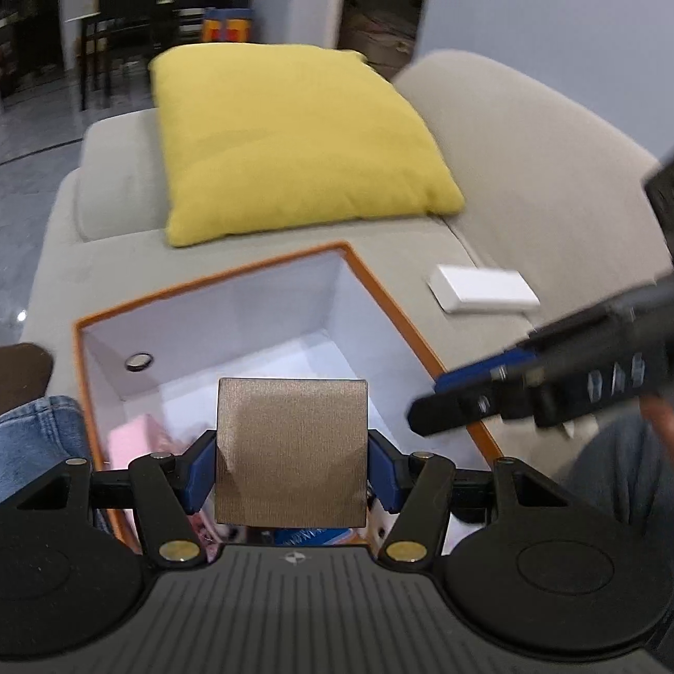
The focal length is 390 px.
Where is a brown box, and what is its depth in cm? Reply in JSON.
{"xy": [292, 451], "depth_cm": 13.1}
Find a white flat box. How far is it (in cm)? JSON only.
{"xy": [481, 289], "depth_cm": 41.6}
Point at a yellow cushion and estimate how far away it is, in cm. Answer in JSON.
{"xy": [292, 141], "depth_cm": 43.9}
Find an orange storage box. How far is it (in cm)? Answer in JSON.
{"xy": [365, 333], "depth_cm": 31.0}
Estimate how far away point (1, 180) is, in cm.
133.5
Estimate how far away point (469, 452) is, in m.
0.231
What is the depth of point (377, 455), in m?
0.121
